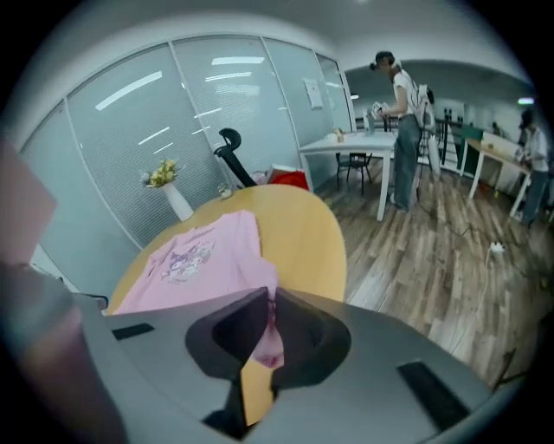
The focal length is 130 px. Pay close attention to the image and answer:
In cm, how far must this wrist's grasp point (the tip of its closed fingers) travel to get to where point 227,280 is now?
16.9

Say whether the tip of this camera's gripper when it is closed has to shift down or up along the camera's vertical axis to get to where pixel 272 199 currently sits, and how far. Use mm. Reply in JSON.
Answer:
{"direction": "up", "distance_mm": 156}

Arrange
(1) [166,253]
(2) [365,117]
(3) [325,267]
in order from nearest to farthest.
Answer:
1. (3) [325,267]
2. (1) [166,253]
3. (2) [365,117]

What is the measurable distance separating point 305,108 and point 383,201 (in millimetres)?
1626

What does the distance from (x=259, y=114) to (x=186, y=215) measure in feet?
4.295

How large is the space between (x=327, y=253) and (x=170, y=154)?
4.410 feet

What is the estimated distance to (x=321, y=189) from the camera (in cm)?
201.0

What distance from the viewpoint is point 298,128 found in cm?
153.6

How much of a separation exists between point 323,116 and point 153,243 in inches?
105.41

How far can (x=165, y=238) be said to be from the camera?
57.7 cm

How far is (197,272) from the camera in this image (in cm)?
29.5

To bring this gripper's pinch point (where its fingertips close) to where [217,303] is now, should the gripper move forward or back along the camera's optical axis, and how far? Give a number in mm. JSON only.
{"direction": "back", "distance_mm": 32}

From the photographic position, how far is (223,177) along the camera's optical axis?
122.7 centimetres

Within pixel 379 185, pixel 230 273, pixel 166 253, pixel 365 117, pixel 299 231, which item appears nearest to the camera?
pixel 230 273

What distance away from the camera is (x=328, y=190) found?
1.924 m

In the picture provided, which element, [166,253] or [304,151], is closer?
[166,253]

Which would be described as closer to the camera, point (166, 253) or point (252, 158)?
point (166, 253)

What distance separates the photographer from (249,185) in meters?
0.909

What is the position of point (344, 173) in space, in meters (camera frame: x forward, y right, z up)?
(2.246, 1.354, 0.990)

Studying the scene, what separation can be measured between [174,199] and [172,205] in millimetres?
41

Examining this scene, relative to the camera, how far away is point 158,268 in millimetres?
345

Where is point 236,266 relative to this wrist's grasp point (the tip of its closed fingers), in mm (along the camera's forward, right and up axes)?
(172, -76, -42)

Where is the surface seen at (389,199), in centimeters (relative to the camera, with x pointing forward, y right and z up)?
(131.7, 147.0, 32.0)

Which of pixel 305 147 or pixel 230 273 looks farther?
pixel 305 147

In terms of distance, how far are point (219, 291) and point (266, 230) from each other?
0.649 ft

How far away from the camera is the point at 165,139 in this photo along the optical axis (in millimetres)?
794

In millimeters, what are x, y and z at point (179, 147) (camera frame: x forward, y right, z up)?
(893, -821, 665)
